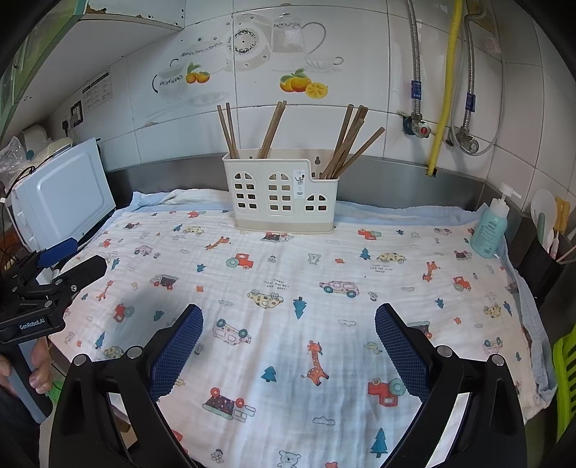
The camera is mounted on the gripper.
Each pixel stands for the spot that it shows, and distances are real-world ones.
line length point (305, 422) to point (332, 370): 3 inches
true distance point (412, 149) to point (267, 99): 13 inches
distance from camera to point (305, 422): 6 inches
closer to viewer point (323, 401) vs point (332, 370): point (323, 401)
